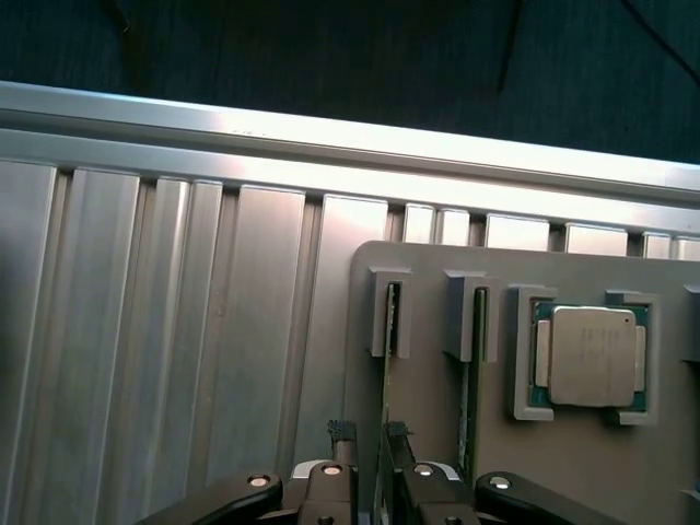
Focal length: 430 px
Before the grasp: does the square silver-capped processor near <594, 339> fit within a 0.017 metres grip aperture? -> no
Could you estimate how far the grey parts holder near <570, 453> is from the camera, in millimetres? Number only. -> 197
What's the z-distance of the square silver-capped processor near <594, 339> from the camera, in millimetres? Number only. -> 186
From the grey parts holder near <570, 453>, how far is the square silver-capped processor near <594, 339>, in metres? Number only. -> 0.056
